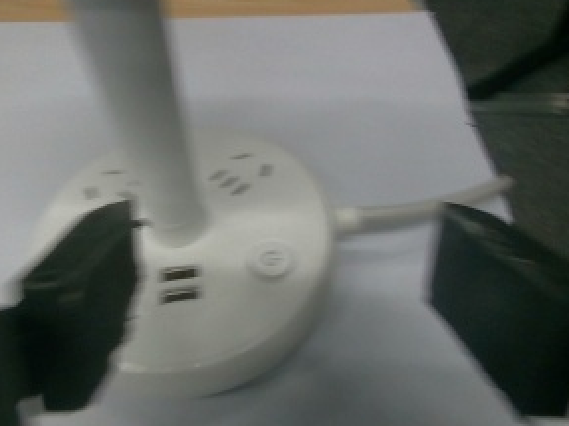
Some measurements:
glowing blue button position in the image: Not found
the stem distance from viewpoint (mm): 111
